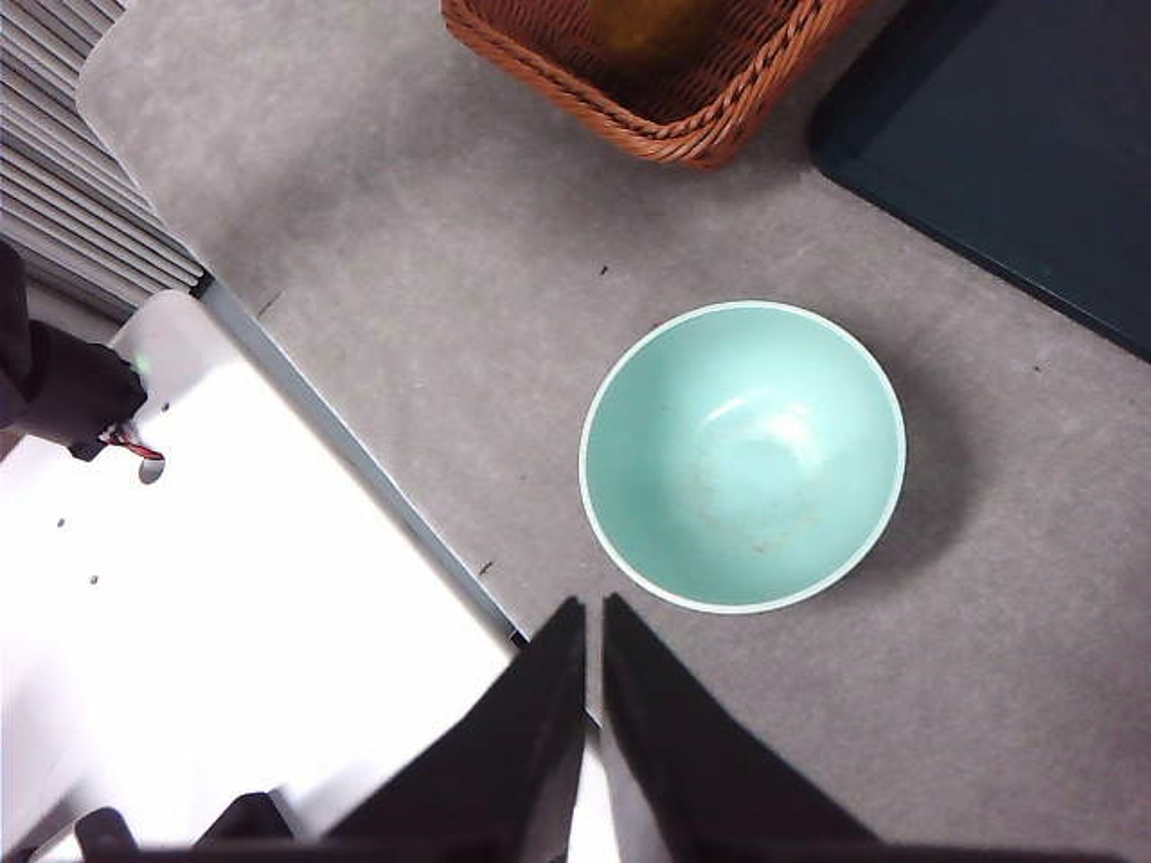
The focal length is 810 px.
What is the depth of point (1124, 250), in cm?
31.9
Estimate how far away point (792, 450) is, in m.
0.340
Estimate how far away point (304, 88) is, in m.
0.530
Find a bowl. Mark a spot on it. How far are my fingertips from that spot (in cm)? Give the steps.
Where the fingertips would meet: pixel (596, 623), depth ≈ 12.3 cm
Bowl: pixel (743, 453), depth ≈ 34.7 cm
Ahead = object depth − fingertip depth = 34.7 − 12.3 = 22.4 cm
Right of the fingertips ≈ 6.5 cm
Down from the fingertips ≈ -1.9 cm
Distance = √(ahead² + right² + down²) = √(22.4² + 6.5² + (-1.9)²) = 23.4 cm
